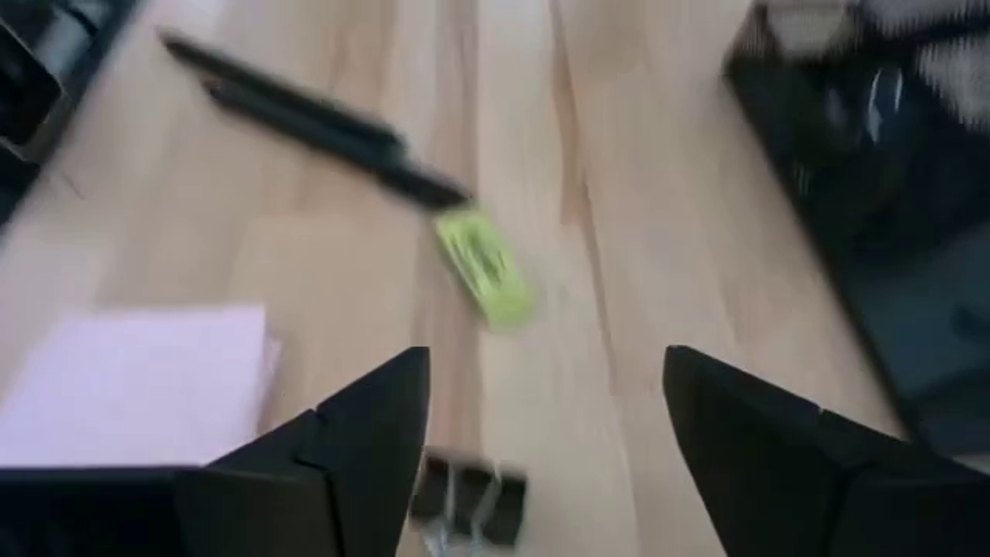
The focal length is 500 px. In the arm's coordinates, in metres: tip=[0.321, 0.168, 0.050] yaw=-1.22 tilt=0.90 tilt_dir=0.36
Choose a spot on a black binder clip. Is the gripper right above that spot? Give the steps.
Black binder clip: pixel (463, 495)
Going straight down, the gripper lands at: (531, 438)
Offset right in the picture ≈ -0.021 m
Offset up in the picture ≈ -0.019 m
Picture right, in the arm's axes = (cos(yaw), sin(yaw)) = (cos(-1.22), sin(-1.22)) = (0.344, -0.939)
Picture up, in the arm's axes = (-sin(yaw), cos(yaw)) = (0.939, 0.344)
Move = offset right × picture right + offset up × picture up = -0.021 × (0.344, -0.939) + (-0.019) × (0.939, 0.344) = (-0.025, 0.013) m
Target = tip + move = (0.321, 0.168) + (-0.025, 0.013) = (0.296, 0.181) m
Distance to move = √((-0.025)² + 0.013²) = 0.028 m
Lined up (within 0.02 m)? 0.028 ≥ 0.02, so no
